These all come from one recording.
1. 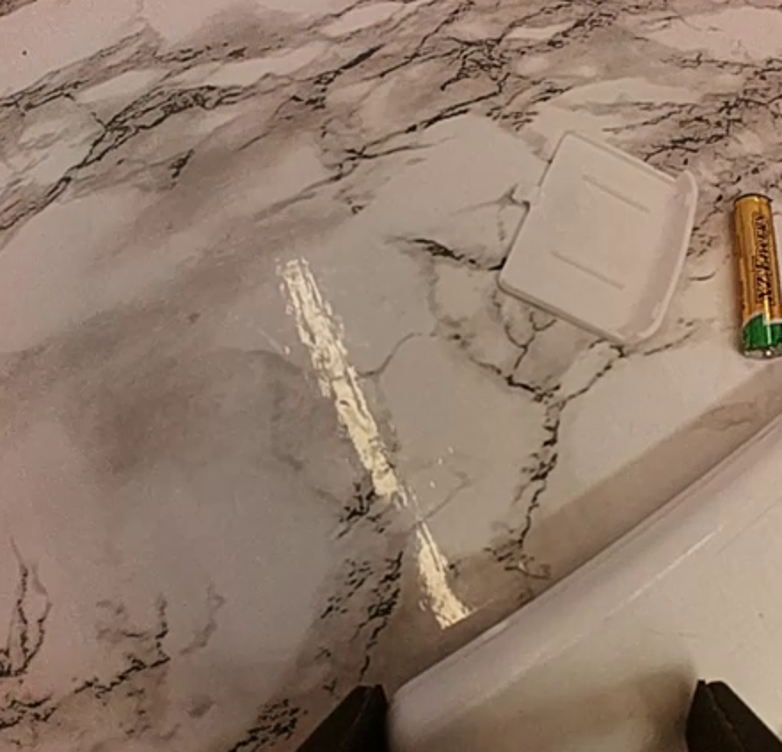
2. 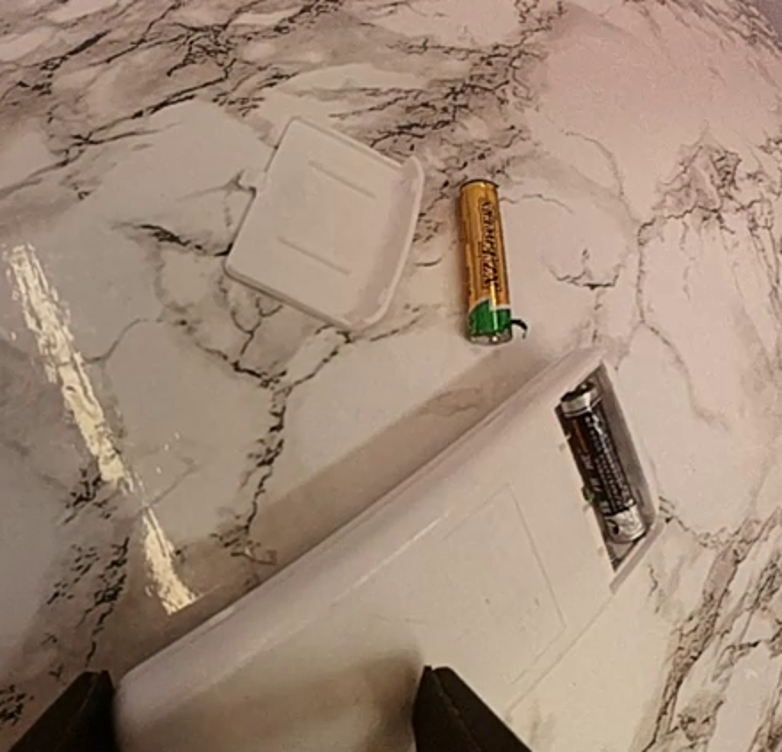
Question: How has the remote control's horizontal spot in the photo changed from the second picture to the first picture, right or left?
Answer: right

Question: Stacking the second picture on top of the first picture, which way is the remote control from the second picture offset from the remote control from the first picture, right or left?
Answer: left

